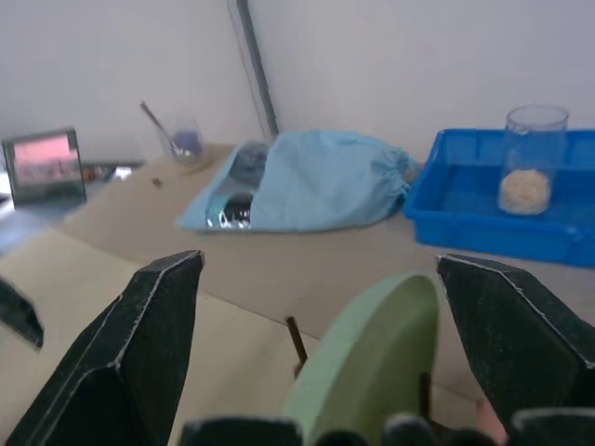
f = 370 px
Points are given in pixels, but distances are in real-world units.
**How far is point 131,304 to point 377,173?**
Approx. 425 mm.

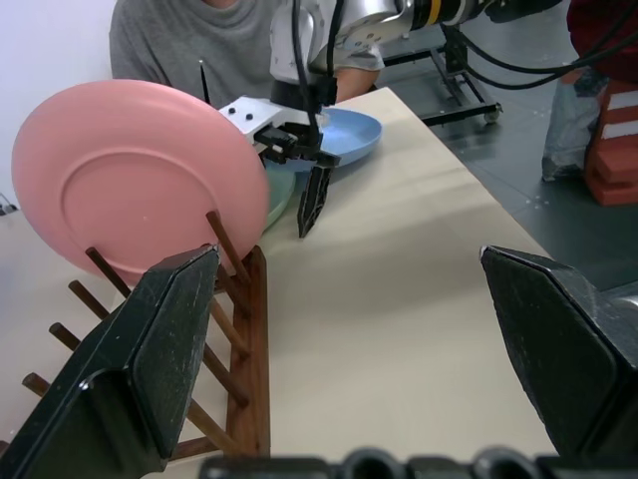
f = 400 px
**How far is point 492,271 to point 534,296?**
Approx. 19 mm.

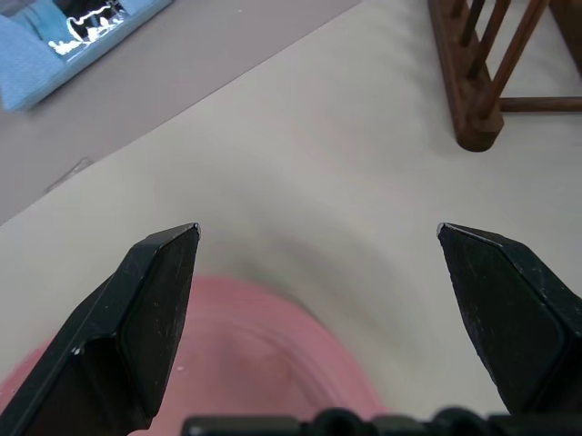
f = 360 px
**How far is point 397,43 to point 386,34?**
Approx. 14 mm.

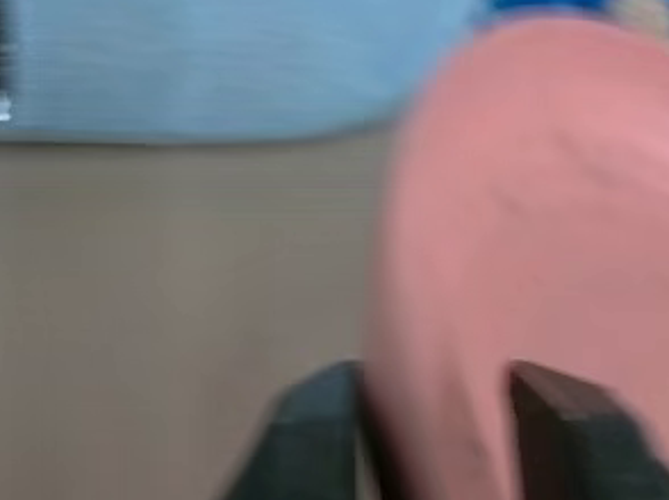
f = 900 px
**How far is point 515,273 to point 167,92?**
Approx. 136 mm.

